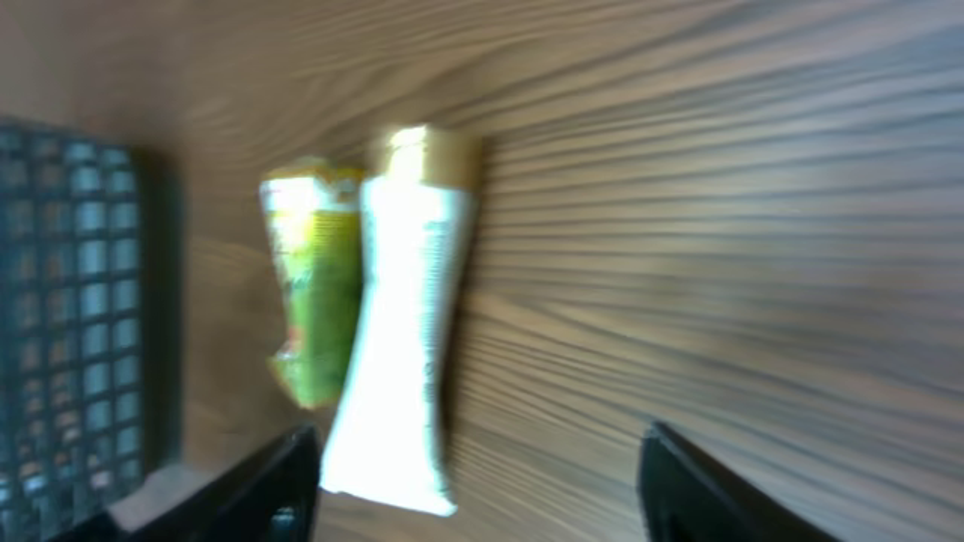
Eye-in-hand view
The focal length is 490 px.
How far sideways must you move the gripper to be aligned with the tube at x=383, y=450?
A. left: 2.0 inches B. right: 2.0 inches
A.

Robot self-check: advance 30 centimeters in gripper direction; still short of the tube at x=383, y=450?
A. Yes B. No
B.

